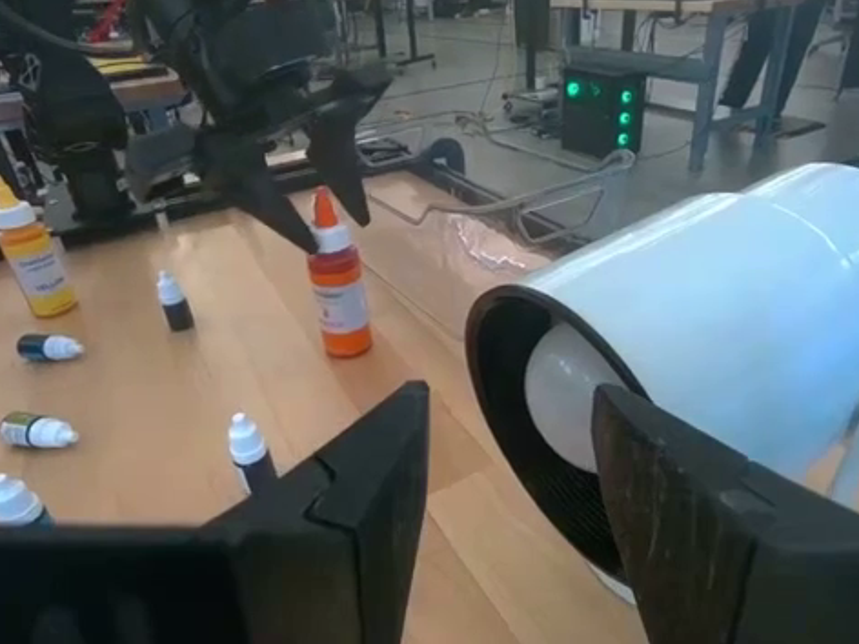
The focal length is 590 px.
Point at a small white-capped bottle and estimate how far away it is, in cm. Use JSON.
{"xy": [17, 508], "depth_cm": 26.7}
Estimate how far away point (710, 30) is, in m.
3.04
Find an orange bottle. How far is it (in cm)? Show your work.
Pixel: (337, 268)
Edge pixels: (320, 188), (352, 356)
Apparent size = sqrt((352 - 320)^2 + (356 - 188)^2) = 171 px
Real size: about 11.5 cm
Depth = focal length * real size / apparent size = 590 * 11.5 / 171 = 39.7 cm
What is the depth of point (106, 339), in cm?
45.5
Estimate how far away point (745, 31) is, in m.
3.35
